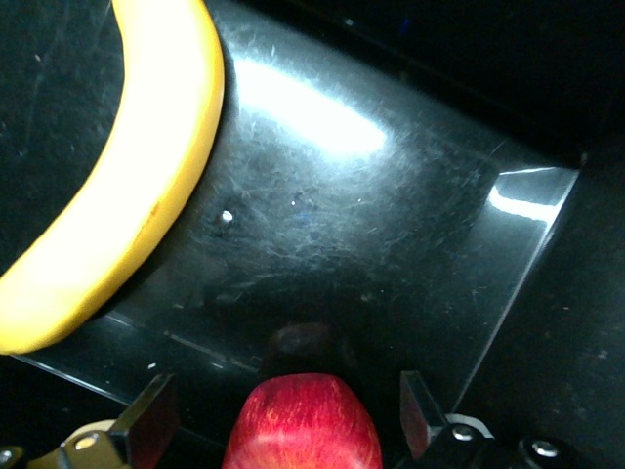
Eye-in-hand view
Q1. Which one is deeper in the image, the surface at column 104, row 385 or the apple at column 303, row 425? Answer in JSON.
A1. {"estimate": "surface at column 104, row 385"}

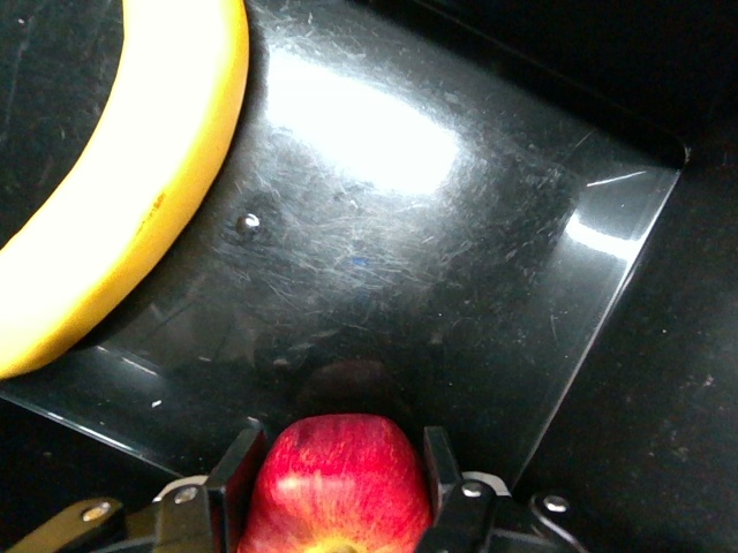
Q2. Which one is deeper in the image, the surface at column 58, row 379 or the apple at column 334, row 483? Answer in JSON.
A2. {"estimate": "surface at column 58, row 379"}

